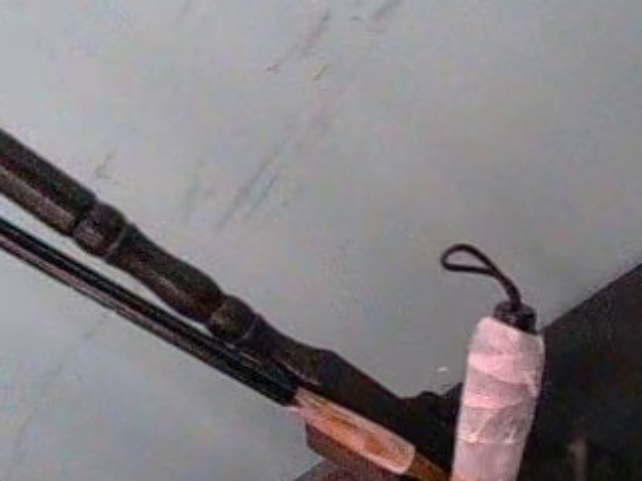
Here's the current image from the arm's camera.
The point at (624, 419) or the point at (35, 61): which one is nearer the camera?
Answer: The point at (624, 419), I think.
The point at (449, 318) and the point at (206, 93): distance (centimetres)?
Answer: Close to 16.6 cm.
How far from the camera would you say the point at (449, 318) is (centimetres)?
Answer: It's about 41.7 cm away.
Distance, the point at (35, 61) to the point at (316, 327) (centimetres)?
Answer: approx 18.9 cm
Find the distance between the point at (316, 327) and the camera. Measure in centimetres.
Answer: Close to 44.4 cm.
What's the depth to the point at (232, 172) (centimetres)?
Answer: Maybe 39.3 cm.
